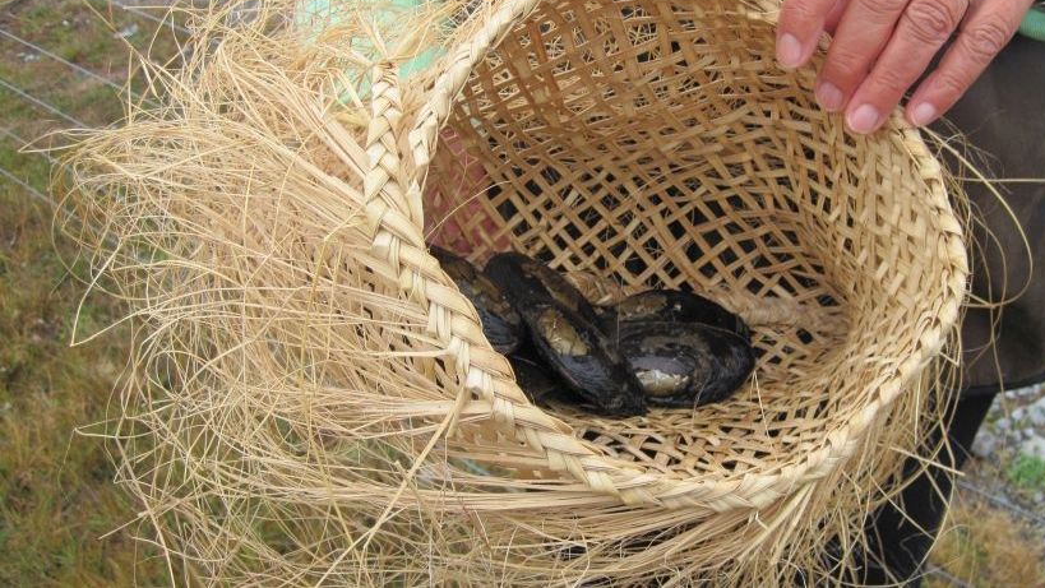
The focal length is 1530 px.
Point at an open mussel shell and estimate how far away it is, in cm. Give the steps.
Pixel: (568, 336)
Edges: (502, 254), (633, 415)
Span in the image = √((633 − 502)² + (415 − 254)²) = 208 px
Actual span ≈ 9.5 cm
Distance = focal length × actual span ÷ span in the image = 1530 × 9.5 ÷ 208 = 69.9 cm
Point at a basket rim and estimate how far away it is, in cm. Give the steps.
Pixel: (461, 315)
Edges: (379, 65), (838, 463)
Span in the image = √((838 − 379)² + (463 − 65)²) = 608 px
Actual span ≈ 21.6 cm
Distance = focal length × actual span ÷ span in the image = 1530 × 21.6 ÷ 608 = 54.4 cm
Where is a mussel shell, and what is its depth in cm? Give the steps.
Pixel: (671, 311)
Edges: (601, 309), (748, 325)
Span in the image = √((748 − 601)² + (325 − 309)²) = 148 px
Actual span ≈ 7.2 cm
Distance = focal length × actual span ÷ span in the image = 1530 × 7.2 ÷ 148 = 74.4 cm
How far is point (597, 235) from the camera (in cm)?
78.2
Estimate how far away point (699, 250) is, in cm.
77.8
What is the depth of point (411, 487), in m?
0.55
